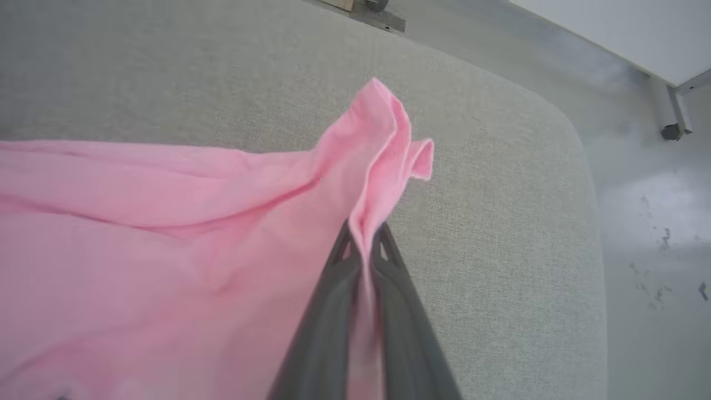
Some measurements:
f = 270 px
Do you think point (605,82) or point (72,316) is closer to the camera? point (72,316)
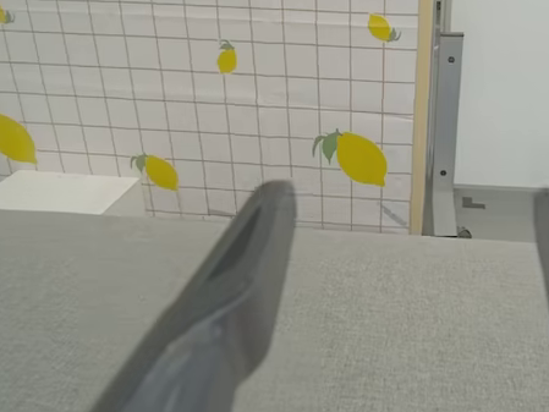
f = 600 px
Do you think point (115,72) or point (432,367) is closer to the camera? point (432,367)
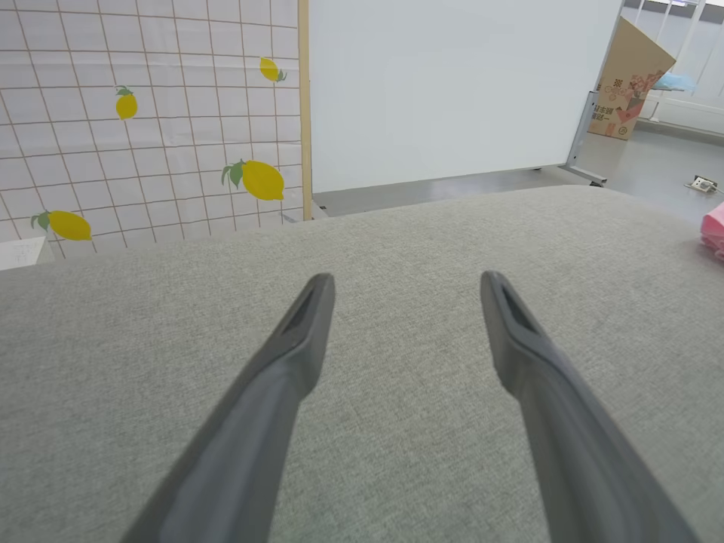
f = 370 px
Do you think point (139,94) or point (653,65) is closer to the camera? point (139,94)
